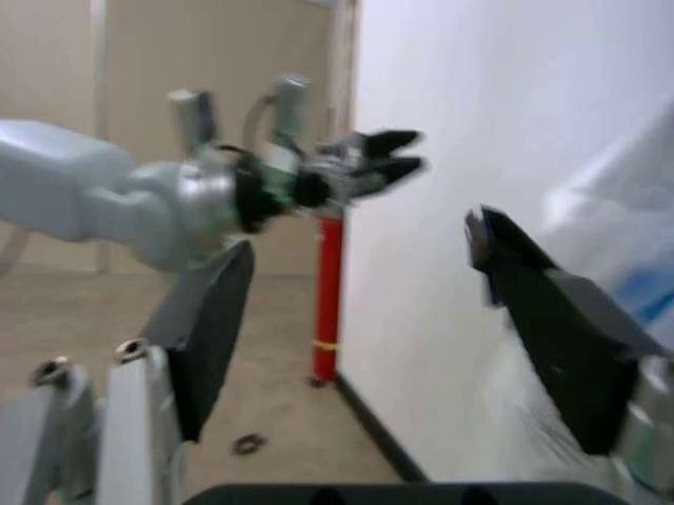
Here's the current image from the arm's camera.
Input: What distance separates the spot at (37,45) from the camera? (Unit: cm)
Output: 172cm
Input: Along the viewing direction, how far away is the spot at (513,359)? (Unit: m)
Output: 0.51m
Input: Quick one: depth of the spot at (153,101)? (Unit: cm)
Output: 191cm
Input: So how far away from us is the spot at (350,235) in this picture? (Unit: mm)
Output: 1027mm
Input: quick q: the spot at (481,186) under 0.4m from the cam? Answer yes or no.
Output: no
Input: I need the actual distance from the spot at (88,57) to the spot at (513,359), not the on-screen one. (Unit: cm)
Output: 222cm
